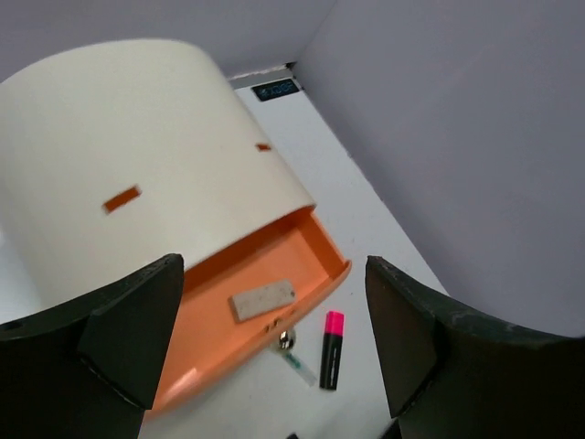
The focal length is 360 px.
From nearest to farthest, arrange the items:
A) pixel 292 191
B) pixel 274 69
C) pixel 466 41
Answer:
pixel 292 191
pixel 466 41
pixel 274 69

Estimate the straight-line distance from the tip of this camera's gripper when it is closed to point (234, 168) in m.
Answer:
0.11

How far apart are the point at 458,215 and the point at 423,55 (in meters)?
0.28

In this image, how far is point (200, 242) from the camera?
21.4 centimetres

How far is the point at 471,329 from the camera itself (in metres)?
0.07

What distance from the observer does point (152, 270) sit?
0.12 meters

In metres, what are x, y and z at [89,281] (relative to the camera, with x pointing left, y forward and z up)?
(0.116, 0.211, -0.034)

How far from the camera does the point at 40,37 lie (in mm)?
376

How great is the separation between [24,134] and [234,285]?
0.17 metres

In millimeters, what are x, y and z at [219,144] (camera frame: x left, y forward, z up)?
(46, 248, 54)

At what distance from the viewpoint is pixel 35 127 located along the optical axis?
0.709 ft

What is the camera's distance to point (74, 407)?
7.6 cm

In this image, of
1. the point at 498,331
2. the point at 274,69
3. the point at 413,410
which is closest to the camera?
the point at 498,331

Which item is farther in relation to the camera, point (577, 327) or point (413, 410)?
point (577, 327)

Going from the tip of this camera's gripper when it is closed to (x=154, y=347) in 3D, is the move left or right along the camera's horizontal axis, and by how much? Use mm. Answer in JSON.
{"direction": "left", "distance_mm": 38}

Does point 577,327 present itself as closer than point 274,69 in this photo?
Yes

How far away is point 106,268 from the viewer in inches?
8.18

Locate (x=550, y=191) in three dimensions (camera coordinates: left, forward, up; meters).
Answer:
(-0.398, 0.532, 0.047)

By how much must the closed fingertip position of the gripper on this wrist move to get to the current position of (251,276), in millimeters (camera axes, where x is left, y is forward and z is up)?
(23, 151, -28)

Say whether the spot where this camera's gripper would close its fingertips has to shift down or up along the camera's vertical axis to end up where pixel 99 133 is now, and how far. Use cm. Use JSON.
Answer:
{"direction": "up", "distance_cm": 7.1}

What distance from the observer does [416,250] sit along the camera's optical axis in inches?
26.70

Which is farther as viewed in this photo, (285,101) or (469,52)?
(285,101)

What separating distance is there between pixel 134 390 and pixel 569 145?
0.61 metres

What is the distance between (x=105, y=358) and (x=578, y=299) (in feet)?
2.32

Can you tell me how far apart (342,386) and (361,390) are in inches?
1.29

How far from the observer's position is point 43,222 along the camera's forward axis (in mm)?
218

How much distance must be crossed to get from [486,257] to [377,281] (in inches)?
24.06
